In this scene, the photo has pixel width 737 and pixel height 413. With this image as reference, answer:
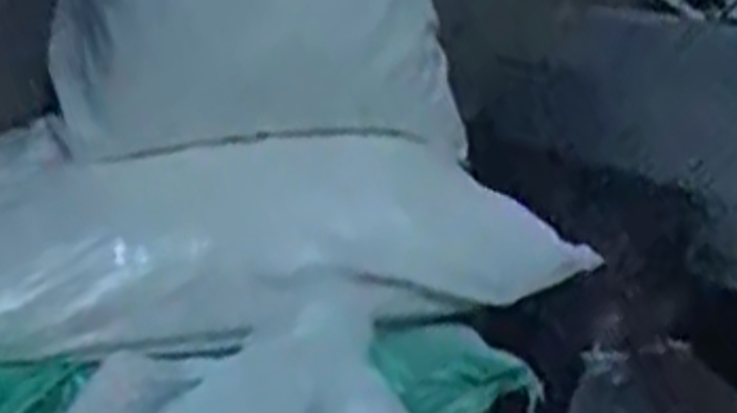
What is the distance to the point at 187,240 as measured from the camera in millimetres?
1117

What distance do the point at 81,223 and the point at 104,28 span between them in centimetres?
16.8

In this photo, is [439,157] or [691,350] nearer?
[439,157]

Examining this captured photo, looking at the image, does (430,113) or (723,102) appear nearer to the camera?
(430,113)

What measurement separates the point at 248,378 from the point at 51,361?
0.541ft

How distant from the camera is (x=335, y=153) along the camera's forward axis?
4.052ft

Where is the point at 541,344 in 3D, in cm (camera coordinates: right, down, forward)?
(18.4, 14.8, 142.8)

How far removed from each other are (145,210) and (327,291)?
174 millimetres

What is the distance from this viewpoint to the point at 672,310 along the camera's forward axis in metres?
1.45

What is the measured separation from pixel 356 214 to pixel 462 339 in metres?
0.15

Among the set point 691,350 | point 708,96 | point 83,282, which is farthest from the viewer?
point 708,96

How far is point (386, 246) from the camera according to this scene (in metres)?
1.25

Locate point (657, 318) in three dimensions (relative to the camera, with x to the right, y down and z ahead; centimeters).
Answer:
(31.1, 12.2, 145.2)

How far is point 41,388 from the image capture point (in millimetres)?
1028

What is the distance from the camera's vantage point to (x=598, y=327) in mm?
1442

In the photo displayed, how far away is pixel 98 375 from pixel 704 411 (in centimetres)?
74.7

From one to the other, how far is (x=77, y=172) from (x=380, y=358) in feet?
1.05

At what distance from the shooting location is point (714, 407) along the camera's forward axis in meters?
1.47

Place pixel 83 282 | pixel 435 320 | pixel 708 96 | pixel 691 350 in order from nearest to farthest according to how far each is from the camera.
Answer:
pixel 83 282
pixel 435 320
pixel 691 350
pixel 708 96

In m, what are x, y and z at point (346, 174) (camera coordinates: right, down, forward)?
(-0.021, -0.030, 1.234)

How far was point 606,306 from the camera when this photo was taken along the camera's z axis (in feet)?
4.71

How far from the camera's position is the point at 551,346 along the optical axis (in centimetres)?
143.4

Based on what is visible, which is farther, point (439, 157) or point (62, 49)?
point (439, 157)
